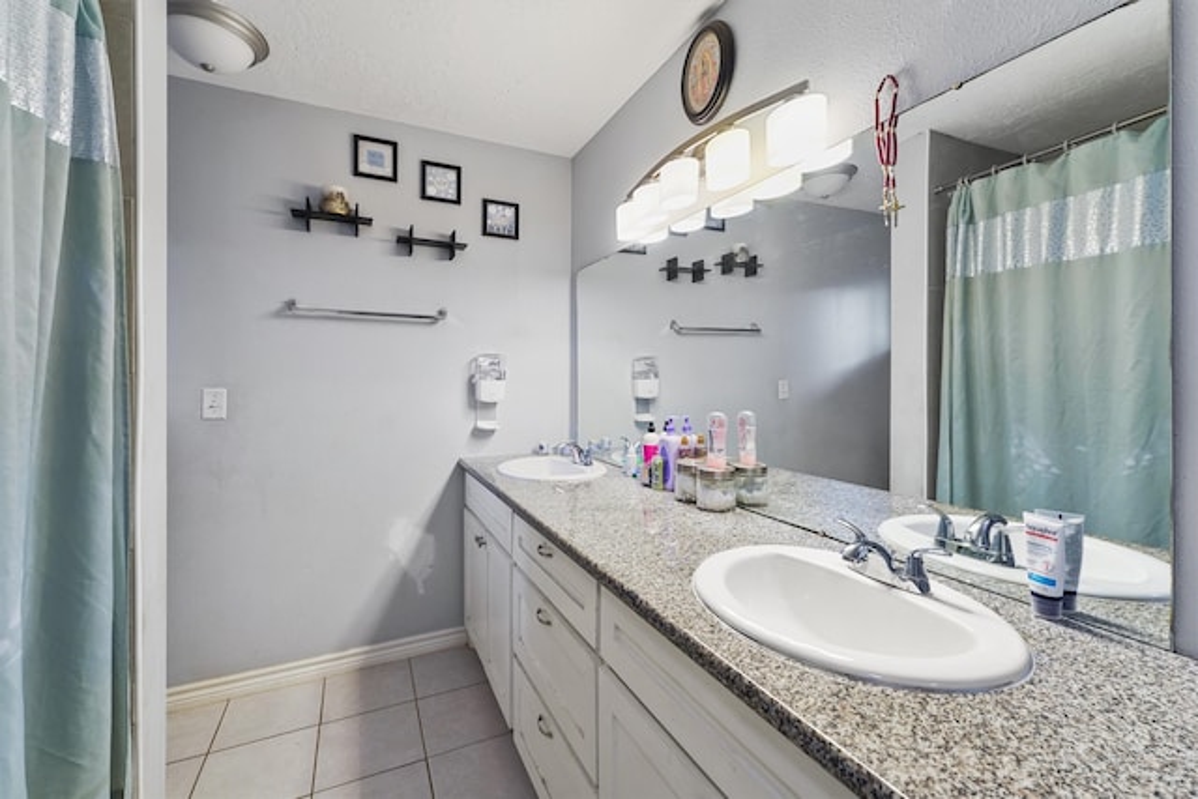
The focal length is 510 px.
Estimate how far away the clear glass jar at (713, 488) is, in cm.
141.0
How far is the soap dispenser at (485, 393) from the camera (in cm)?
238.3
